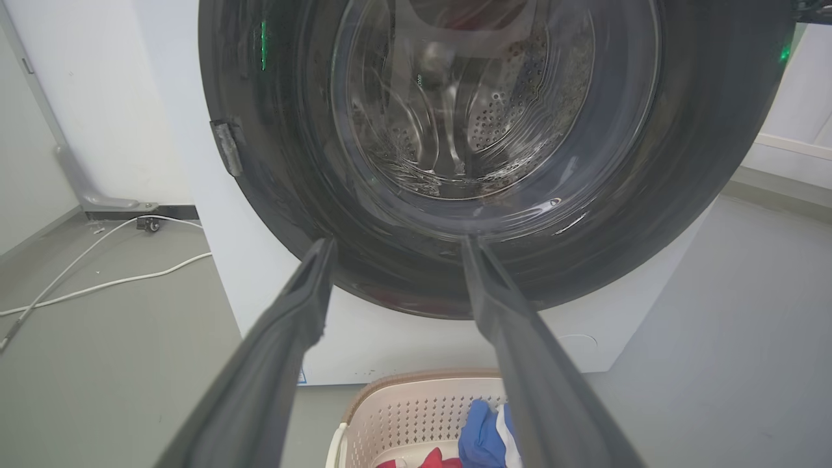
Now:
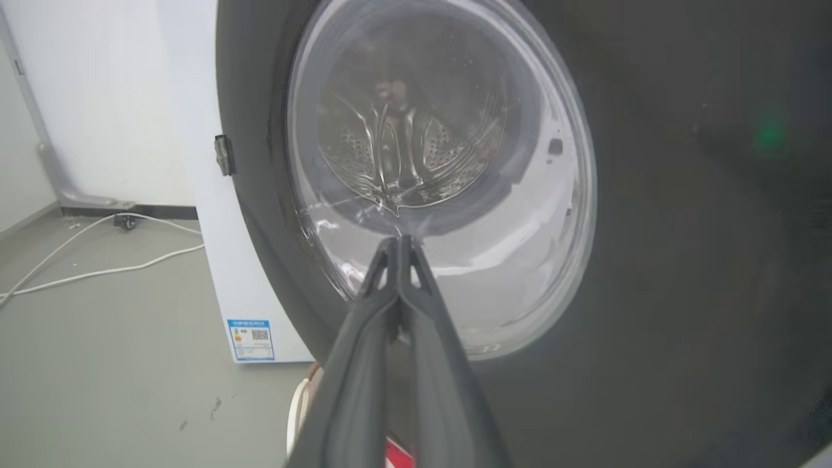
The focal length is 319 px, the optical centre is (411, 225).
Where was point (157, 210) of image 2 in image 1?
[181, 211]
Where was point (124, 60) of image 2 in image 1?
[132, 49]
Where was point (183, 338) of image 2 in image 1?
[207, 354]
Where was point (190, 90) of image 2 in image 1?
[173, 57]
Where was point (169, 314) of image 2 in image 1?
[193, 327]
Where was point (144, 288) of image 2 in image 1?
[167, 296]
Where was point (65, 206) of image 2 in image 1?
[89, 210]
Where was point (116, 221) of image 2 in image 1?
[138, 224]
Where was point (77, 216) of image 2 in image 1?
[102, 220]
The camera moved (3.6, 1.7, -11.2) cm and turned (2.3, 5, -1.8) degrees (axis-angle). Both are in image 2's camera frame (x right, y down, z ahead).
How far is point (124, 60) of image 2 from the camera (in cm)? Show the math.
In image 1: (132, 49)
Lens distortion: too large to triangulate
Depth ≈ 80.3 cm
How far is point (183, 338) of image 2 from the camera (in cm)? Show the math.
In image 1: (207, 354)
Lens distortion: small
With the camera's turn undone = (207, 354) rotated by (-2.3, -5, 1.8) degrees = (157, 371)
Parallax in y = 371 - 338 = 33 px
Pixels from centre = 371 - 225 = 146 px
Depth = (focal length · move down - pixels from centre · move ahead) / parallax = (319 · 1.7 - 146 · (-11.2)) / 33 = (542.3 - (-1635.2)) / 33 = 2177.5 / 33 = 66.0 cm
